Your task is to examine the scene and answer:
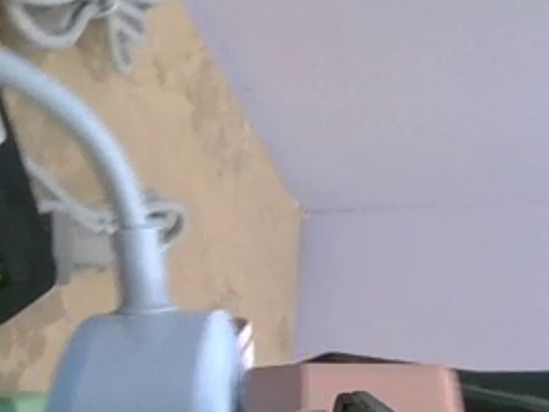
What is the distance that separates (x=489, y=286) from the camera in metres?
0.944

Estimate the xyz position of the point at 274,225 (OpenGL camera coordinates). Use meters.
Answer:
(-0.004, -0.020, -0.886)

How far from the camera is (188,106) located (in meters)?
0.667

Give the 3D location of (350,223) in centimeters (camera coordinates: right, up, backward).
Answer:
(7.9, -2.1, -101.2)

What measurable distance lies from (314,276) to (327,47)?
0.340 m

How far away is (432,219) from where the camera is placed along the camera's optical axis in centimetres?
99.0

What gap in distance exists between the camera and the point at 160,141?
2.012ft

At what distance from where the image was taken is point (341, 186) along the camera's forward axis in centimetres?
95.4

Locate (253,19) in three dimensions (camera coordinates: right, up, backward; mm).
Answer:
(-19, 140, -696)

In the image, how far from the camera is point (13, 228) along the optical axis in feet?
1.085

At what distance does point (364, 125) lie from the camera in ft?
2.736

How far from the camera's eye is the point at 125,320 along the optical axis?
0.558 feet

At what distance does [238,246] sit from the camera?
770mm
